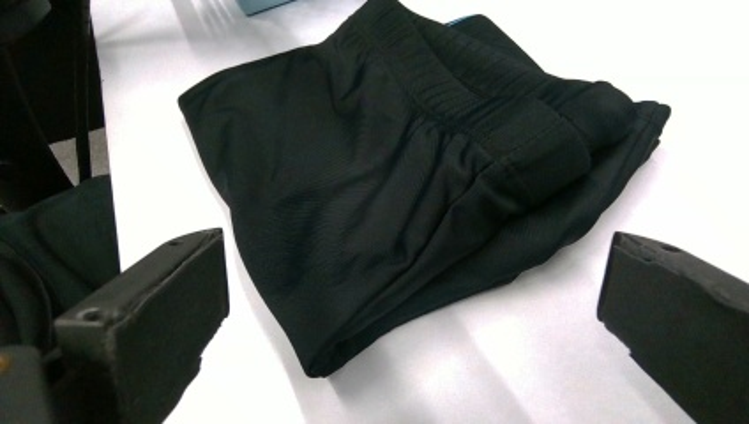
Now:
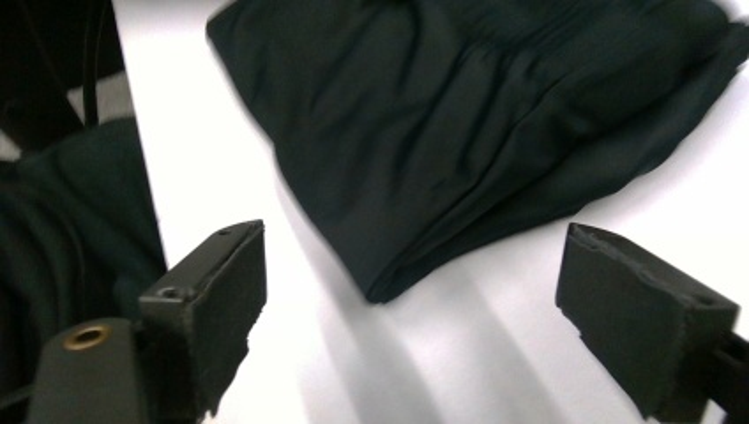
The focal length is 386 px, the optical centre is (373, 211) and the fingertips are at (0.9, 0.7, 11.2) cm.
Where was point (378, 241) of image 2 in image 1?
[318, 318]
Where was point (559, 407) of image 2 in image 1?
out of view
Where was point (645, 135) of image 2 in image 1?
[567, 210]
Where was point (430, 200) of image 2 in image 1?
[368, 278]
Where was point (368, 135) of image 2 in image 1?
[317, 211]
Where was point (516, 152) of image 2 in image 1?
[450, 232]
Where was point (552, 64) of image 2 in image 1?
[481, 150]
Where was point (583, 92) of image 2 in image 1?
[510, 176]
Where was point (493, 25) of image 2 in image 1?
[434, 102]
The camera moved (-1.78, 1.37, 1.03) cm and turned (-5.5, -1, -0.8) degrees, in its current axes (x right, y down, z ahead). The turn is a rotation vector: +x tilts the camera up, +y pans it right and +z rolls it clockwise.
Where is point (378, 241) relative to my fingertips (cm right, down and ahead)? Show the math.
Match in image 1: (318, 318)
Lens distortion: small
With the camera's turn undone = (318, 318) rotated by (5.5, 1, 0.8) degrees = (325, 278)
Parallax in x = 325 - 378 = -53 px
Pixels from centre = 325 - 373 = -48 px
Depth = (focal length * move right - pixels from centre * move ahead) / parallax = (386 * (-1.78) - (-48) * 1.03) / (-53) = (-687.08 - (-49.44)) / (-53) = -637.64 / (-53) = 12.0 cm
Right of the camera = (x - centre x) * depth / focal length = (378 - 373) * 12.0 / 386 = 0.2 cm
Down from the camera = (y - centre y) * depth / focal length = (241 - 211) * 12.0 / 386 = 0.9 cm
From the fingertips = (right, down, depth) - fingertips = (0.2, 0.9, 12.0) - (0.9, 0.7, 11.2) = (-0.7, 0.2, 0.8) cm
Between the fingers? maybe
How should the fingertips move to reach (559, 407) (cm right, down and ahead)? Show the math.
Match in image 1: out of view, so can't triangulate
Estimated depth: about 11.1 cm
Right of the camera = (x - centre x) * depth / focal length = (559 - 373) * 11.1 / 386 = 5.3 cm
Down from the camera = (y - centre y) * depth / focal length = (407 - 211) * 11.1 / 386 = 5.6 cm
From the fingertips = (right, down, depth) - fingertips = (5.3, 5.6, 11.1) - (0.9, 0.7, 11.2) = (4.4, 4.9, -0.1) cm
Between the fingers? no
